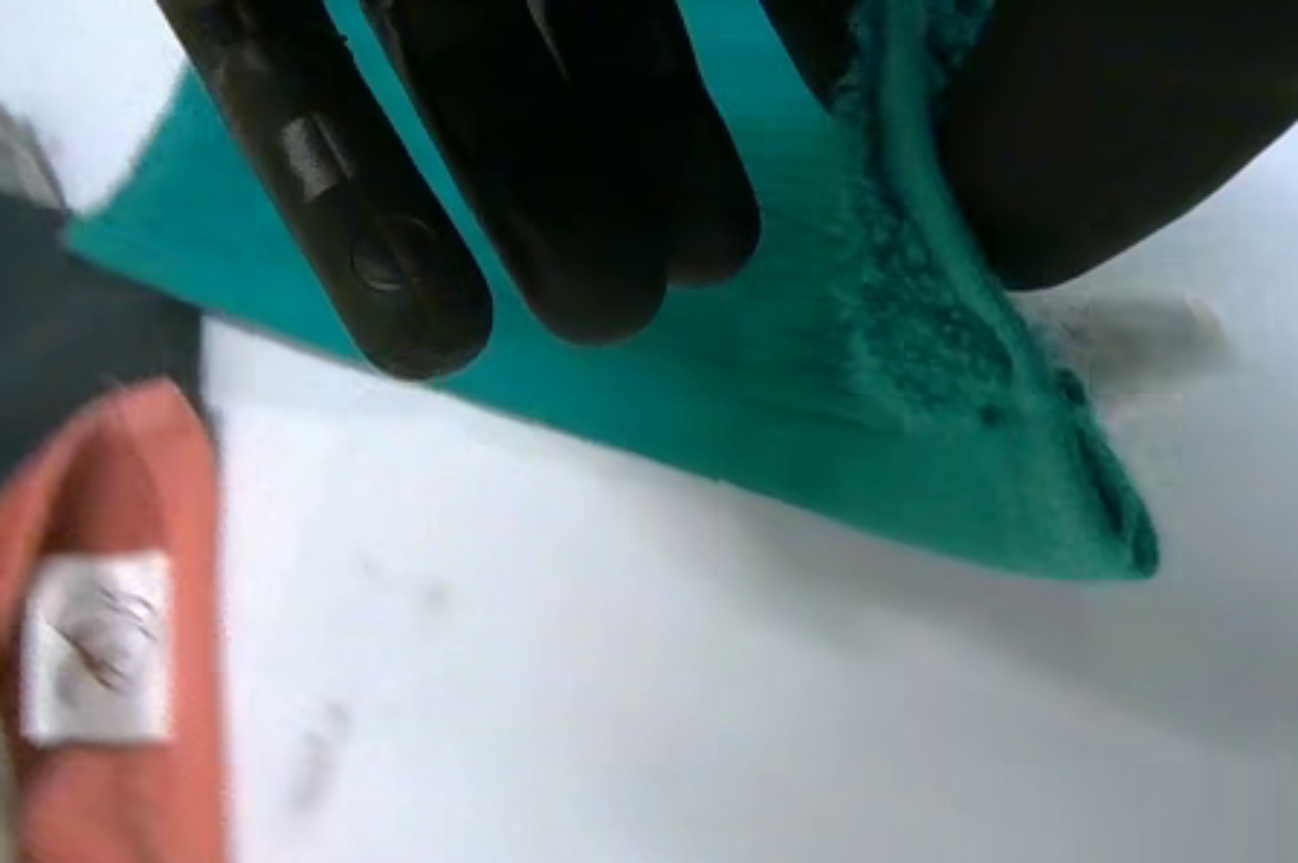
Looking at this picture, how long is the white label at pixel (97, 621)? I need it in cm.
4.8 cm
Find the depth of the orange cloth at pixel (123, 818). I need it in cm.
26.5 cm
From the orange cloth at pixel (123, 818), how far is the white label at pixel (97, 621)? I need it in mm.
51 mm
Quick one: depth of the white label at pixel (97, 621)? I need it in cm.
28.9 cm
